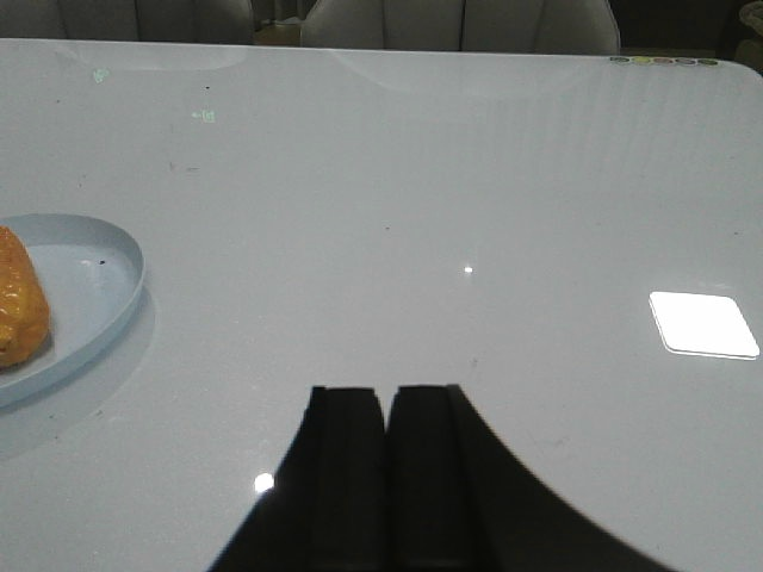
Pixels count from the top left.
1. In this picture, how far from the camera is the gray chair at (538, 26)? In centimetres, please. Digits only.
91.6
